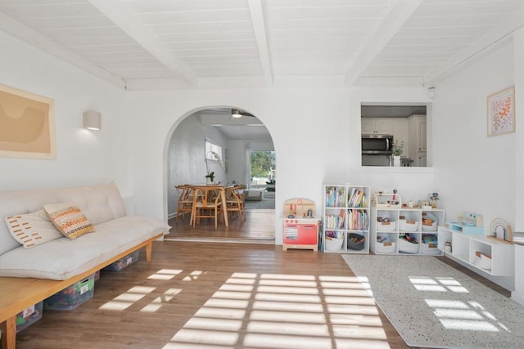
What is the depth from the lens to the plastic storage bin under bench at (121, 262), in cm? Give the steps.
Edge pixels: (104, 270), (139, 251)
Actual span across the line of sight ≈ 42.9 cm
Span in pixels = √((139 − 104)² + (270 − 251)²) = 40 px
Focal length ≈ 270 px
Distance from the camera = focal length × actual span / span in pixels = 270 × 42.9 / 40 = 289.6 cm
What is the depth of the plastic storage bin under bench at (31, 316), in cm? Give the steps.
Edge pixels: (42, 301), (17, 332)
Actual span across the line of sight ≈ 27.5 cm
Span in pixels = √((42 − 17)² + (332 − 301)²) = 40 px
Distance from the camera = focal length × actual span / span in pixels = 270 × 27.5 / 40 = 185.6 cm
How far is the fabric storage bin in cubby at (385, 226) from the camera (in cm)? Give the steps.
Edge pixels: (376, 226), (395, 226)
Actual span across the line of sight ≈ 26.0 cm
Span in pixels = 395 − 376 = 19 px
Distance from the camera = focal length × actual span / span in pixels = 270 × 26.0 / 19 = 369.5 cm
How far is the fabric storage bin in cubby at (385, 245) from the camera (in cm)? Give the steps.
Edge pixels: (376, 244), (396, 244)
Actual span across the line of sight ≈ 26.3 cm
Span in pixels = 396 − 376 = 20 px
Distance from the camera = focal length × actual span / span in pixels = 270 × 26.3 / 20 = 355.1 cm
